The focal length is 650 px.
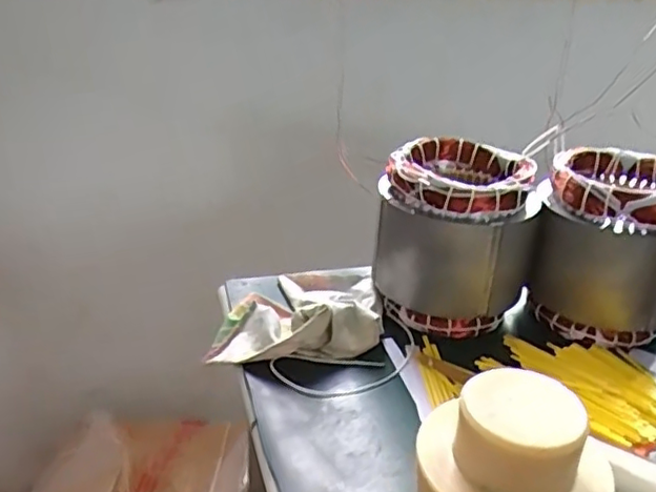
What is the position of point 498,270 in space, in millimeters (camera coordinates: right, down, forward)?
(160, 23, 612)

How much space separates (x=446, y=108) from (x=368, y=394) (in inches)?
34.96

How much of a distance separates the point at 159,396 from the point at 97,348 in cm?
14.1

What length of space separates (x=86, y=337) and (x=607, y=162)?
0.884 m

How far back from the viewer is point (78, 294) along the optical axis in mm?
1148

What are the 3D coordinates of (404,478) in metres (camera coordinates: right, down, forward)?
(0.056, 0.172, 0.482)

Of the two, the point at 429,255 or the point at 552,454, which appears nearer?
the point at 552,454

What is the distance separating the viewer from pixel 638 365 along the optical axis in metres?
0.627

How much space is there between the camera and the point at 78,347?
1.136 meters

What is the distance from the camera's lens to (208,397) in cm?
119.0

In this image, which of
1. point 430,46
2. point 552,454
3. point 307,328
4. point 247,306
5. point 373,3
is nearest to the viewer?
point 552,454

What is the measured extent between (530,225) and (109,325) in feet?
2.646

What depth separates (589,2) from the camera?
127.1 cm

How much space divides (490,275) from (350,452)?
0.706 ft

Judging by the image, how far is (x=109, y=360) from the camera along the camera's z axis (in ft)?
3.779

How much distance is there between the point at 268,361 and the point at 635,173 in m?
0.426

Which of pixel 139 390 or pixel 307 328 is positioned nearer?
pixel 307 328

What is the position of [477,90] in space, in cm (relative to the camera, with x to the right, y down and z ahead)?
(30.4, -31.4, 132.1)

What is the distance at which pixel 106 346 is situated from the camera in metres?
1.152

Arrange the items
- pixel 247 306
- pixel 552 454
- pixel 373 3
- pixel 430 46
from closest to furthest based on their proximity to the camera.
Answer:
1. pixel 552 454
2. pixel 247 306
3. pixel 373 3
4. pixel 430 46

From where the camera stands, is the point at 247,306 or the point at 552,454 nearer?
the point at 552,454

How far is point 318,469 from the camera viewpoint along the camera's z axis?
48.5 centimetres

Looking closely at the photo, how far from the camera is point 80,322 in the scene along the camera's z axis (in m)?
1.145
